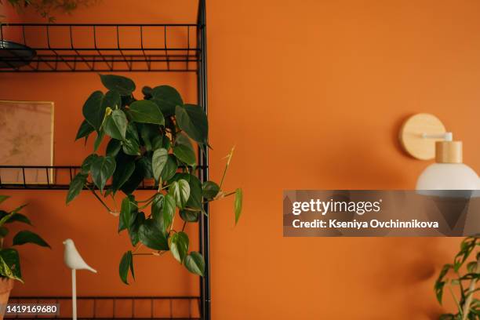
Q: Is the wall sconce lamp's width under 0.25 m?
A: Yes.
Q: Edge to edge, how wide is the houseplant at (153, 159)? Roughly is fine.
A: Looks like 0.4 m.
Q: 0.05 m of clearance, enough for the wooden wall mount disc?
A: No.
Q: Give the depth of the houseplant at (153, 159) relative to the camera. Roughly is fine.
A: About 1.1 m from the camera.
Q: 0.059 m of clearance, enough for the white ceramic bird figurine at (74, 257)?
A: Yes.
